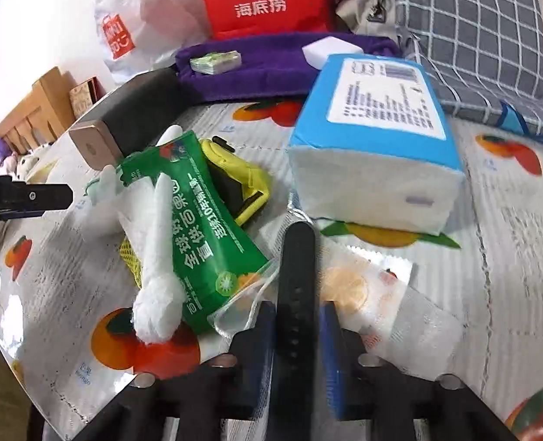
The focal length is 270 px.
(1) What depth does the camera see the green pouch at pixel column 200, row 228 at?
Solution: 14.2 centimetres
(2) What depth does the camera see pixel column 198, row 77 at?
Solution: 28.1 centimetres
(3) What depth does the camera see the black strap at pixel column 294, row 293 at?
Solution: 12.1 centimetres
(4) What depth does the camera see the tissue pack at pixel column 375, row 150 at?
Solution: 11.4 centimetres
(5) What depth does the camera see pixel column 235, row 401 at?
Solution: 6.1 centimetres
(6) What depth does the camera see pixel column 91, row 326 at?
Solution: 14.2 centimetres
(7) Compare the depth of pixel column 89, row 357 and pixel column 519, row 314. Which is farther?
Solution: pixel column 89, row 357
